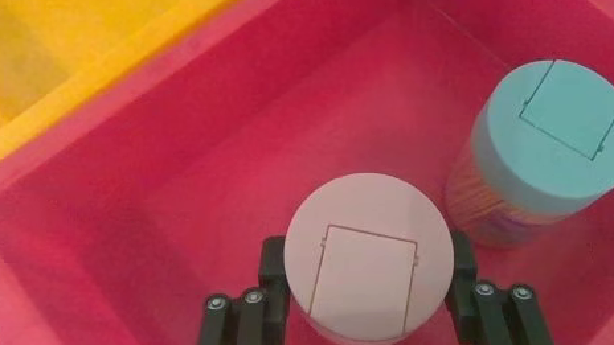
<question>Tell me how wide the pink jar seen at (368, 266) is. Roughly is fine. Reply in plain English.</question>
<answer>I'd say 2in.</answer>
<question>the depth at the pink jar seen at (368, 266)? Roughly is fine. Reply in plain English.</question>
<answer>The depth is 6in.</answer>
<question>The blue jar seen at (553, 151) is how far from the camera? Roughly is fine. Reply in plain English.</question>
<answer>Approximately 6in.</answer>
